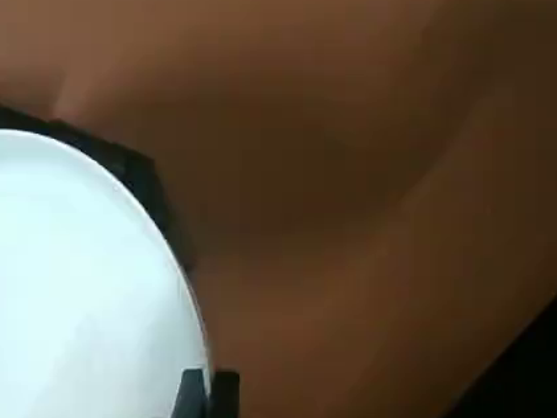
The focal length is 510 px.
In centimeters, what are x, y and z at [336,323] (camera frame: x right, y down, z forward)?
(5.0, 10.0, 45.0)

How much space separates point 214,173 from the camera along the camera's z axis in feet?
1.099

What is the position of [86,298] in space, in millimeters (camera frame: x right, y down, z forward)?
(-67, 31, 173)

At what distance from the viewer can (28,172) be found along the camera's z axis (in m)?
0.168

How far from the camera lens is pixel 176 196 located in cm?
33.3

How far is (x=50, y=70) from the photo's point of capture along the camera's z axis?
268 mm

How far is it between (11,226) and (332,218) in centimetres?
25.1

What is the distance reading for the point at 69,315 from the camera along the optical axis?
17.7 centimetres

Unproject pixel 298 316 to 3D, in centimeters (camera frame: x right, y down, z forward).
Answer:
(1.6, 9.1, 43.1)

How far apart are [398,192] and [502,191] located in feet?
0.327

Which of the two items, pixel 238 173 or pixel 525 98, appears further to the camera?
pixel 525 98

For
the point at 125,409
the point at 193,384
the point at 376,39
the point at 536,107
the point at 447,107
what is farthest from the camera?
the point at 536,107

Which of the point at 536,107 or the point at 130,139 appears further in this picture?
the point at 536,107

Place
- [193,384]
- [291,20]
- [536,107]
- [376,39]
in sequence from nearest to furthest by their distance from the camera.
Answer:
[193,384]
[291,20]
[376,39]
[536,107]

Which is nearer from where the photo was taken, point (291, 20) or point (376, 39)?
point (291, 20)

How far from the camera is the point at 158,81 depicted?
0.291 meters

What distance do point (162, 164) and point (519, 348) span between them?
0.425 meters

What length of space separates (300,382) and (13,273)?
13.68 inches

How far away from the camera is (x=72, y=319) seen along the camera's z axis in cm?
17.6

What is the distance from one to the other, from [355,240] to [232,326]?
0.120m

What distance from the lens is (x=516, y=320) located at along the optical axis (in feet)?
1.760

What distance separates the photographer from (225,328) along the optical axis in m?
0.410

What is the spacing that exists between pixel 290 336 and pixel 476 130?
22.2 centimetres
